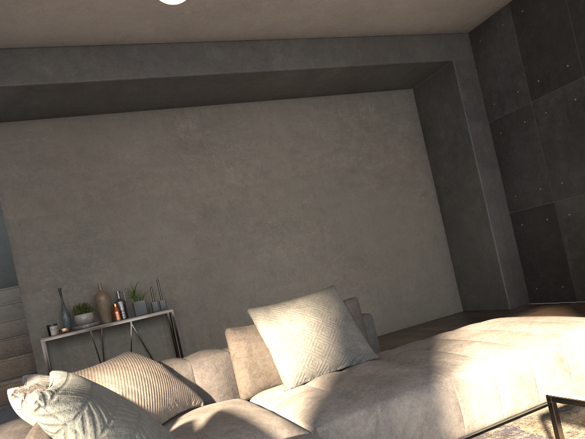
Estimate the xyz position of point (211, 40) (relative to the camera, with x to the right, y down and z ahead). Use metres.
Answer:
(-0.71, -1.57, 4.75)

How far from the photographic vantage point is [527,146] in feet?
17.8

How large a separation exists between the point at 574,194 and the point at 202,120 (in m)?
3.69

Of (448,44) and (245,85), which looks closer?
(245,85)

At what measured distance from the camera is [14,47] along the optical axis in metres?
4.12

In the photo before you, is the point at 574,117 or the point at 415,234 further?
the point at 415,234

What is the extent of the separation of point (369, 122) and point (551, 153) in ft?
6.44

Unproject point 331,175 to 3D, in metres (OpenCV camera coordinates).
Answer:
(0.43, -0.48, 5.85)

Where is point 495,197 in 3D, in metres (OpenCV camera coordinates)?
(2.21, -0.23, 5.71)

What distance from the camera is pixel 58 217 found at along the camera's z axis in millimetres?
4702

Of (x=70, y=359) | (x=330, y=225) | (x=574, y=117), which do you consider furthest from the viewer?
(x=330, y=225)

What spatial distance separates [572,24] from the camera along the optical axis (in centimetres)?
483

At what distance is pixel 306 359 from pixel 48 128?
361 cm

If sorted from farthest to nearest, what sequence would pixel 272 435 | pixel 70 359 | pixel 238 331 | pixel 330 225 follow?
1. pixel 330 225
2. pixel 70 359
3. pixel 238 331
4. pixel 272 435

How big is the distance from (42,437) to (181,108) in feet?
15.1

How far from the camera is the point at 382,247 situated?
593 cm

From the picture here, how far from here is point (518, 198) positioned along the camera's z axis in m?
5.62

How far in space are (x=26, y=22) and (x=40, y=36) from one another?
0.73ft

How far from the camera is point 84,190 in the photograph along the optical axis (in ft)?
15.9

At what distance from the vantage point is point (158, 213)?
16.6 feet

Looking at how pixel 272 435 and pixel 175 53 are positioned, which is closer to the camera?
pixel 272 435

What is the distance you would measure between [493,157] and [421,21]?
164 centimetres

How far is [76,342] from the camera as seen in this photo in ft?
15.0
